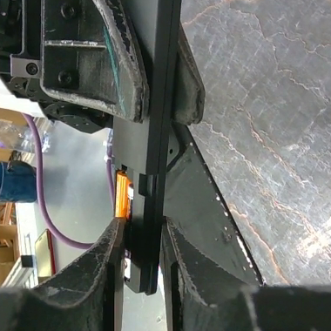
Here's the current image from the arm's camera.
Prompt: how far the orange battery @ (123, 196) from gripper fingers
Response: about 0.6 in

